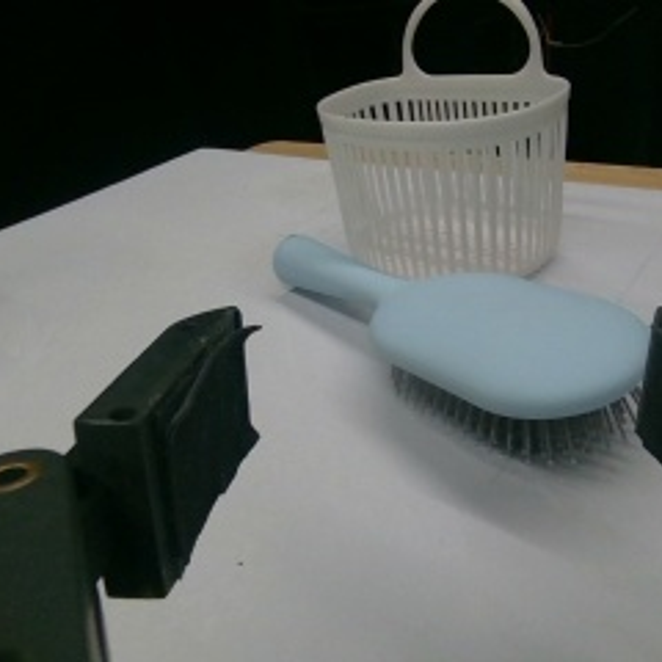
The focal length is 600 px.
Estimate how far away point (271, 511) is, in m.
0.212
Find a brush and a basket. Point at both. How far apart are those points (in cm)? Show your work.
Brush: at (511, 351), depth ~ 20.1 cm
Basket: at (448, 144), depth ~ 27.2 cm
Offset in the image plane ~ 9.3 cm
Depth offset = 27.2 - 20.1 = 7.1 cm
Straight-line distance = sqrt(offset in the image plane**2 + depth offset**2) = sqrt(9.3**2 + 7.1**2) = 11.7 cm
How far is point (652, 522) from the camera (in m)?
0.188
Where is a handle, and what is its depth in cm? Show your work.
Position in the image: (313, 268)
Edge pixels: (326, 294), (345, 254)
Span in pixels = sqrt((345 - 326)**2 + (294 - 254)**2) = 44 px
True span ~ 2.3 cm
Distance = focal length * true span / span in pixels = 600 * 2.3 / 44 = 31.4 cm
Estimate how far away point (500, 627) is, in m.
0.166
